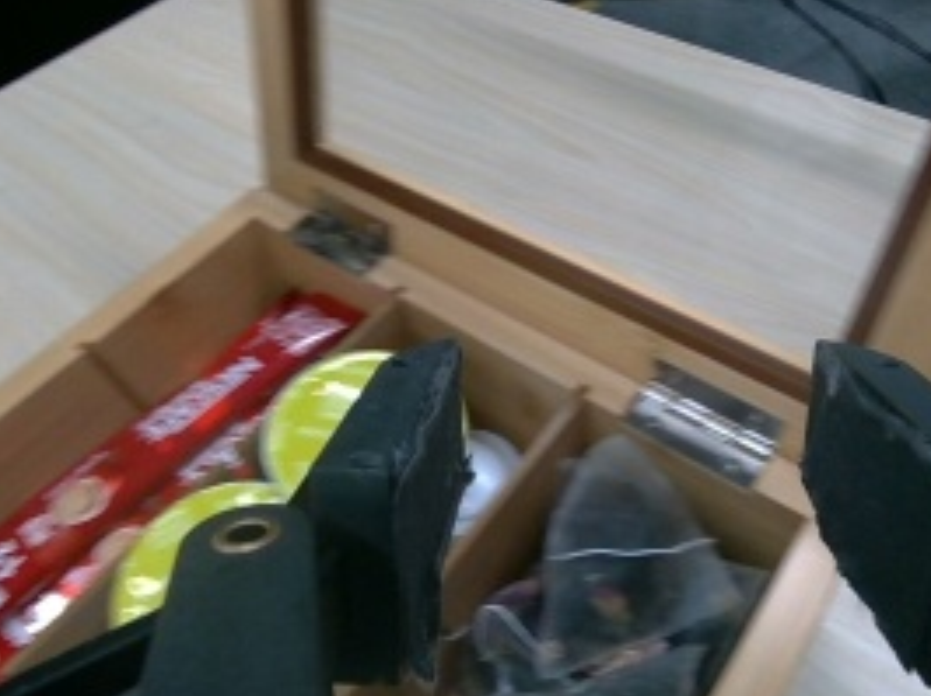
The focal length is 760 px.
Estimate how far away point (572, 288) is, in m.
0.21
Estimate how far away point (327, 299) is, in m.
0.27
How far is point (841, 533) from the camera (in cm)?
8.7
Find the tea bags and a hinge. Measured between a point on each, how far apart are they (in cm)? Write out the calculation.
Tea bags: pixel (600, 610), depth ≈ 18.5 cm
Hinge: pixel (705, 417), depth ≈ 20.4 cm
Offset across the image ≈ 5.4 cm
Depth offset = 20.4 − 18.5 = 1.9 cm
Straight-line distance = √(offset across the image² + depth offset²) = √(5.4² + 1.9²) = 5.7 cm
